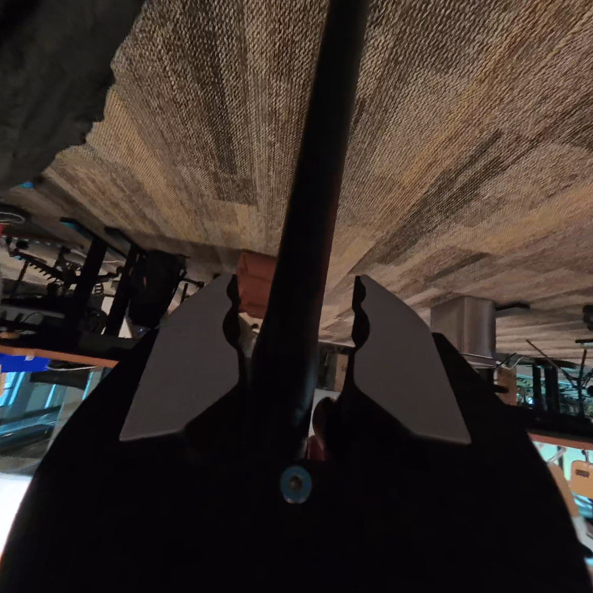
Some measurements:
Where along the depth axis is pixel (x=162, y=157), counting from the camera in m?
0.834 metres.
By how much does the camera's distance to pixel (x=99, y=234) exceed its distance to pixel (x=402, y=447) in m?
1.506 metres.
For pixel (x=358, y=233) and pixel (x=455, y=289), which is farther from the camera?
Pixel (x=455, y=289).
